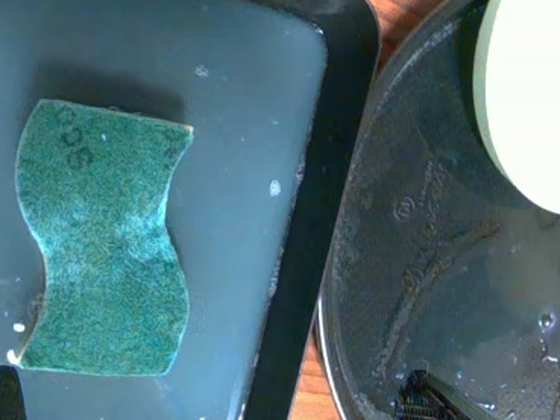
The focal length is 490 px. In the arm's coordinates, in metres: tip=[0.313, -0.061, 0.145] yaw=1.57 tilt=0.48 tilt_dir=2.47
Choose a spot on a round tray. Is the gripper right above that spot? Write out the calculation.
Round tray: at (472, 294)
Spot straight below the gripper: (119, 272)
Offset right in the image: about 0.217 m
Offset up in the image: about -0.029 m
Image right, in the arm's axes = (cos(yaw), sin(yaw)) = (cos(1.57), sin(1.57)) = (0.001, 1.000)
Image up, in the arm's axes = (-sin(yaw), cos(yaw)) = (-1.000, 0.001)
Move = offset right * image right + offset up * image up = 0.217 * (0.001, 1.000) + (-0.029) * (-1.000, 0.001) = (0.029, 0.217) m
Target = tip + move = (0.313, -0.061) + (0.029, 0.217) = (0.342, 0.156) m
Distance to move = sqrt(0.029^2 + 0.217^2) = 0.219 m
Lined up (within 0.02 m)? 0.219 >= 0.02, so no
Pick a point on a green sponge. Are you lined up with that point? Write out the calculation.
Green sponge: at (97, 156)
Spot straight below the gripper: (119, 272)
Offset right in the image: about -0.009 m
Offset up in the image: about 0.050 m
Image right, in the arm's axes = (cos(yaw), sin(yaw)) = (cos(1.57), sin(1.57)) = (0.001, 1.000)
Image up, in the arm's axes = (-sin(yaw), cos(yaw)) = (-1.000, 0.001)
Move = offset right * image right + offset up * image up = -0.009 * (0.001, 1.000) + 0.050 * (-1.000, 0.001) = (-0.050, -0.009) m
Target = tip + move = (0.313, -0.061) + (-0.050, -0.009) = (0.263, -0.070) m
Distance to move = sqrt((-0.050)^2 + (-0.009)^2) = 0.051 m
Lined up (within 0.02 m)? 0.051 >= 0.02, so no
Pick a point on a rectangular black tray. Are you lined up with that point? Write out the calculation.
Rectangular black tray: at (185, 35)
Spot straight below the gripper: (119, 272)
Offset right in the image: about 0.036 m
Offset up in the image: about 0.110 m
Image right, in the arm's axes = (cos(yaw), sin(yaw)) = (cos(1.57), sin(1.57)) = (0.001, 1.000)
Image up, in the arm's axes = (-sin(yaw), cos(yaw)) = (-1.000, 0.001)
Move = offset right * image right + offset up * image up = 0.036 * (0.001, 1.000) + 0.110 * (-1.000, 0.001) = (-0.110, 0.036) m
Target = tip + move = (0.313, -0.061) + (-0.110, 0.036) = (0.203, -0.025) m
Distance to move = sqrt((-0.110)^2 + 0.036^2) = 0.116 m
Lined up (within 0.02 m)? 0.116 >= 0.02, so no
